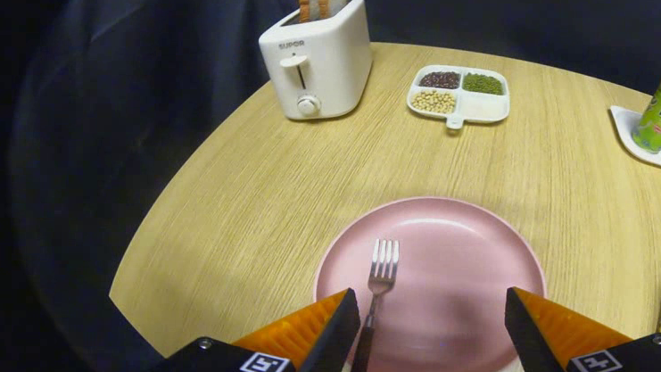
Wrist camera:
viewer distance to the white toaster at [318, 61] = 14.0 inches
real distance pixel [258, 4] to the fork at [372, 310] = 37.2 inches
closest between the fork at [372, 310] and pixel [258, 4] = the fork at [372, 310]
camera proximity pixel [378, 324] vs pixel [400, 8] = pixel [378, 324]
pixel [417, 356] vs pixel [221, 200] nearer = pixel [417, 356]
the pink plate at [461, 266] camera range = 9.4 inches
